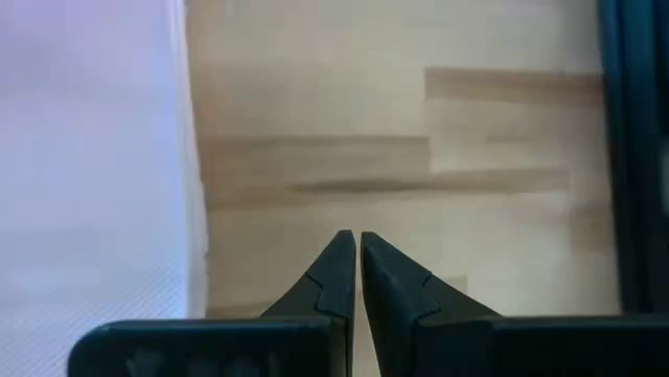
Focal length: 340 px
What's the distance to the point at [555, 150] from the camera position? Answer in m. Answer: 0.156 m
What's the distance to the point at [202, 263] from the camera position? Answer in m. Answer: 0.119 m
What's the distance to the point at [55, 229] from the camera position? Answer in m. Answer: 0.108 m
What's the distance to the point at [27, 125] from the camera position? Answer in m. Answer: 0.108 m
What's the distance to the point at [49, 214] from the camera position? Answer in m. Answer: 0.108 m
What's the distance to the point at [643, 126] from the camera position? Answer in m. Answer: 0.151 m
